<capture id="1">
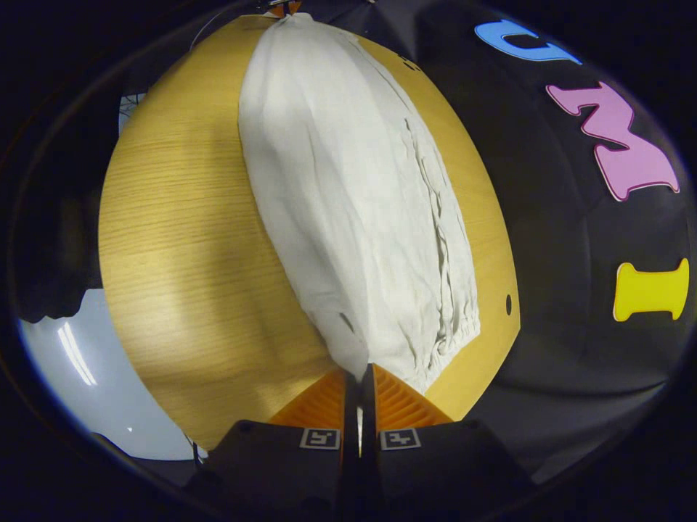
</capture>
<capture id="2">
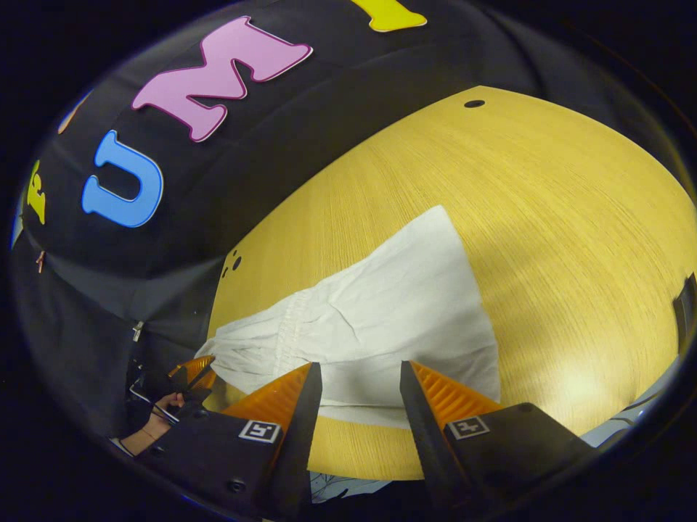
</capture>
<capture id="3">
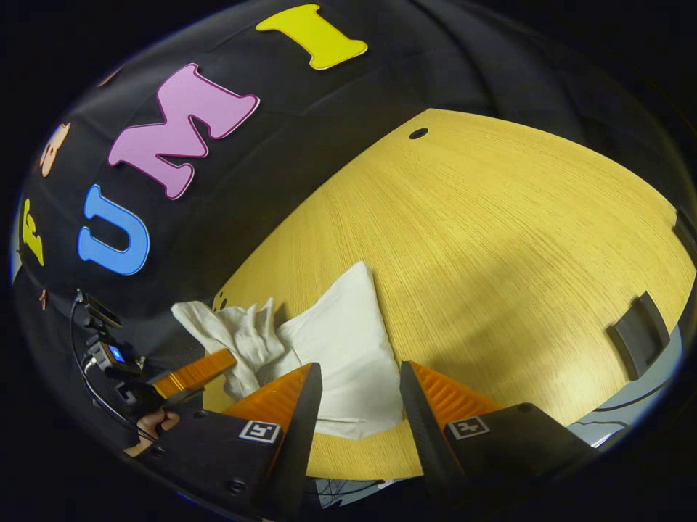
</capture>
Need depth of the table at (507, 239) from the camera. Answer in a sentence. It's about 21.0 cm away.
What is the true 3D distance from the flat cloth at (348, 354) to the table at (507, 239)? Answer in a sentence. I'd say 23.3 cm.
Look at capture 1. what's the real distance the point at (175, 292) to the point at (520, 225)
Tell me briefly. 72.0 cm or so.
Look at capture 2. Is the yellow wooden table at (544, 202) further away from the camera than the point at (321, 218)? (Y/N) N
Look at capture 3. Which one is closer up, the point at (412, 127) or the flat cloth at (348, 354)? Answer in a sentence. That would be the flat cloth at (348, 354).
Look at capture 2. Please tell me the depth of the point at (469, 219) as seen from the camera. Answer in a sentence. It's about 24.1 cm away.
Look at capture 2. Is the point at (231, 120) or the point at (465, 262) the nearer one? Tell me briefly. The point at (465, 262), I think.
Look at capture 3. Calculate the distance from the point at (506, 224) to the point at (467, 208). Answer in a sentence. The distance is about 6.3 cm.
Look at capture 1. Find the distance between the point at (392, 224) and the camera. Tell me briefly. 20.6 cm from the camera.
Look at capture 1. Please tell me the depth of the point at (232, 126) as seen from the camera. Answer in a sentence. Its depth is about 13.2 cm.
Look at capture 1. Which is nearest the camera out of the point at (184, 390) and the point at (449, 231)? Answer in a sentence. The point at (184, 390) is closer.
